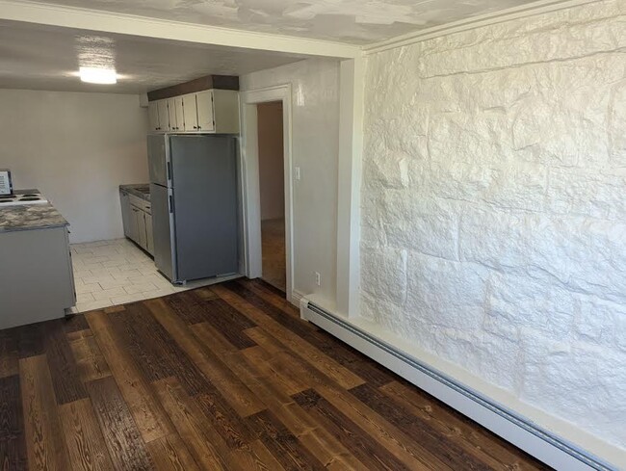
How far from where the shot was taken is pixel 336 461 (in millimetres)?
2184

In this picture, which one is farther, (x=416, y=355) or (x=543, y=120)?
(x=416, y=355)

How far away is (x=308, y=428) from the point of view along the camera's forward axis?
7.98 feet

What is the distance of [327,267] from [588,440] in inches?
83.4

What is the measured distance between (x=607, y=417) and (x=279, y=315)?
2.52 m

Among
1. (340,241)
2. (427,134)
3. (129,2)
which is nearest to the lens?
(129,2)

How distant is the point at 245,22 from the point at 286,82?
1.65 metres

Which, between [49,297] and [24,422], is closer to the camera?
[24,422]

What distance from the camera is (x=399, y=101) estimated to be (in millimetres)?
2762

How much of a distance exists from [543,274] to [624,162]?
23.7 inches

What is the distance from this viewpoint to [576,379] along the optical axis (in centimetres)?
208

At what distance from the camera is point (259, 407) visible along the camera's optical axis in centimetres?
261

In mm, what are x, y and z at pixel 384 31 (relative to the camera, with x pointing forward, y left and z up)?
(2500, -400, 1138)

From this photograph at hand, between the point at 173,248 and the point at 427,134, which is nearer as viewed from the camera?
the point at 427,134

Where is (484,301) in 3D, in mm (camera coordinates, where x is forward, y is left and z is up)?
(2420, -927, -358)

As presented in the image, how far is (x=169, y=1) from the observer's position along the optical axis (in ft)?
6.05

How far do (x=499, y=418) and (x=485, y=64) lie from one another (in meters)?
1.79

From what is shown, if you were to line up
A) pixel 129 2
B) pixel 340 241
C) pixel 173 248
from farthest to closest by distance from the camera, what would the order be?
pixel 173 248
pixel 340 241
pixel 129 2

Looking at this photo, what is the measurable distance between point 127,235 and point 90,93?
2021 millimetres

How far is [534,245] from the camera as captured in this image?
2.14 m

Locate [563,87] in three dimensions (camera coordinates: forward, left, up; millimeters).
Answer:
(1958, -1095, 647)

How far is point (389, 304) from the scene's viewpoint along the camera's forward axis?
308 cm

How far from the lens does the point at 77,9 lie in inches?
75.1
